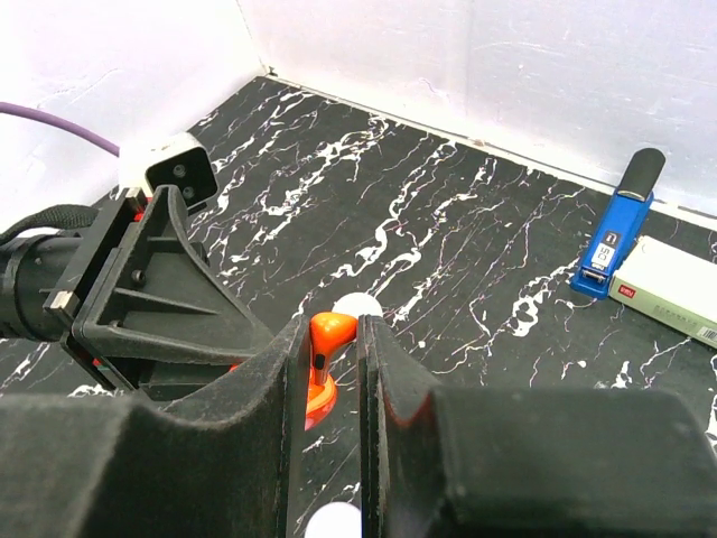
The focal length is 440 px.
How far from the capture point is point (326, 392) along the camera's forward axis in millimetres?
210

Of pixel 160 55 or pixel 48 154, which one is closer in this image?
pixel 48 154

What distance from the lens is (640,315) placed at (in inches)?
15.19

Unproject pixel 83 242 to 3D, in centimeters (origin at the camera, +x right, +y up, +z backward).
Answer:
(-13.7, 1.5, -21.7)

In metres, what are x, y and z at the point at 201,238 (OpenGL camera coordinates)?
(-0.194, 0.043, -0.540)

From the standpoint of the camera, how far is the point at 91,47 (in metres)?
0.56

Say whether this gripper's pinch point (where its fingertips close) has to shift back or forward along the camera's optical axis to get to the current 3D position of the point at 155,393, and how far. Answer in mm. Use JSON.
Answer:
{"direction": "forward", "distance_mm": 74}

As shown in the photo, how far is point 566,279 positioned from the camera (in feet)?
1.37

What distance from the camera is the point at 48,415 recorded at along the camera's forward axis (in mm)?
32

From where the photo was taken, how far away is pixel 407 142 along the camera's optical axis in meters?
0.57

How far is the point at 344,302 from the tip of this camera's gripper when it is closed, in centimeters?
27.6

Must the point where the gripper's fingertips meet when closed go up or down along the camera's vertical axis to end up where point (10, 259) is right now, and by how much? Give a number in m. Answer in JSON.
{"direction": "up", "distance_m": 0.024}

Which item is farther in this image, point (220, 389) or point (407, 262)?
point (407, 262)

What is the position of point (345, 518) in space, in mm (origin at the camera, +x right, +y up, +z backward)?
(-10, -178, -318)

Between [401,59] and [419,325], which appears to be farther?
[401,59]

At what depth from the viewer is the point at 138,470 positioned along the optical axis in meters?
0.03

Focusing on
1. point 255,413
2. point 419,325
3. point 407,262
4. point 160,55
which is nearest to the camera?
point 255,413

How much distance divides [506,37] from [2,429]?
0.53 metres

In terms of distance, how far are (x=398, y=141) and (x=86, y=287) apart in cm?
45.0

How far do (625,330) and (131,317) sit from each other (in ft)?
1.25

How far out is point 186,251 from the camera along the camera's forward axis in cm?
22.6

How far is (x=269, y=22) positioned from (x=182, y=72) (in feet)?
0.50

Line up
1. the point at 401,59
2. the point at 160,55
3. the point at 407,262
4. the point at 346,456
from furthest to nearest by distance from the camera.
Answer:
the point at 160,55, the point at 401,59, the point at 407,262, the point at 346,456

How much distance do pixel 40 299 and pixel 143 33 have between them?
0.53 meters

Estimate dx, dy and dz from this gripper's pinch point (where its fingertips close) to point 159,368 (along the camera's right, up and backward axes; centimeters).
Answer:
(-9.5, -3.2, -7.6)

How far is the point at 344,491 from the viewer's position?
13.65 inches

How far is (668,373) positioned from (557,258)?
0.14 meters
